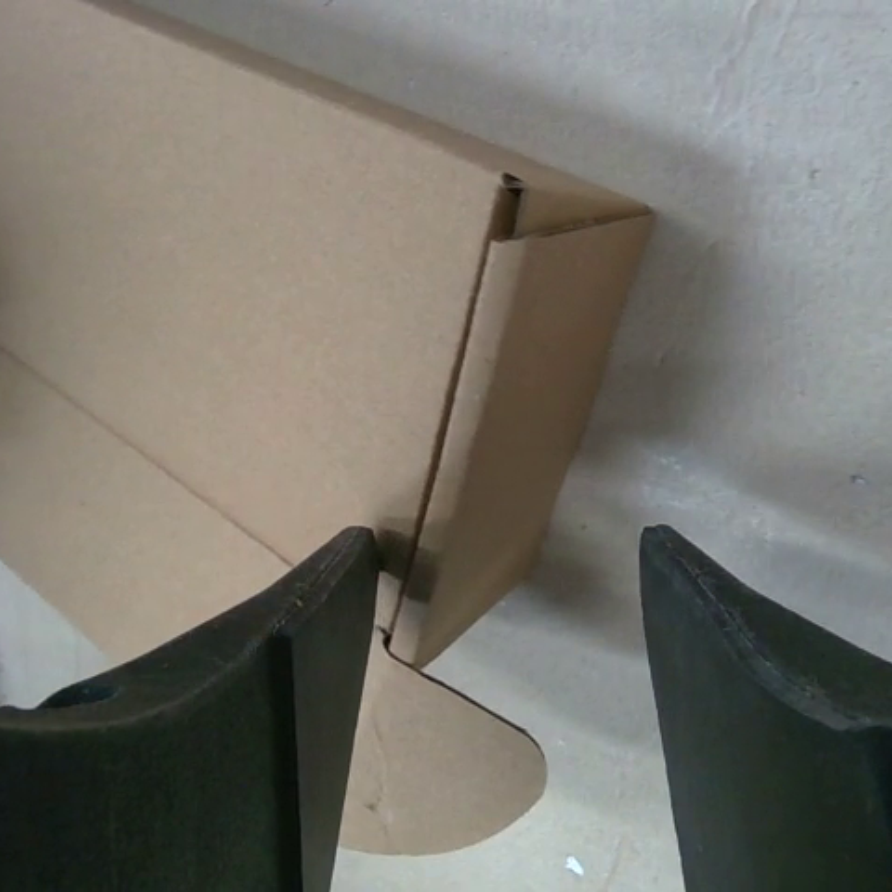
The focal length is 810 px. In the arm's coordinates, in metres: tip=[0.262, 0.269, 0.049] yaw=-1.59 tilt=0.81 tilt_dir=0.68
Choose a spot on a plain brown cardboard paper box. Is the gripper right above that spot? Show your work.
Plain brown cardboard paper box: at (272, 354)
Spot straight below the gripper: (605, 482)
Gap right in the image ≈ -0.042 m
Gap up in the image ≈ 0.033 m
Image right, in the arm's axes = (cos(yaw), sin(yaw)) = (cos(-1.59), sin(-1.59)) = (-0.019, -1.000)
Image up, in the arm's axes = (-sin(yaw), cos(yaw)) = (1.000, -0.019)
Move = gap right × image right + gap up × image up = -0.042 × (-0.019, -1.000) + 0.033 × (1.000, -0.019) = (0.034, 0.041) m
New position = tip + move = (0.262, 0.269) + (0.034, 0.041) = (0.296, 0.310) m
Length of the move = √(0.034² + 0.041²) = 0.053 m
Lined up (within 0.02 m)? 0.053 ≥ 0.02, so no
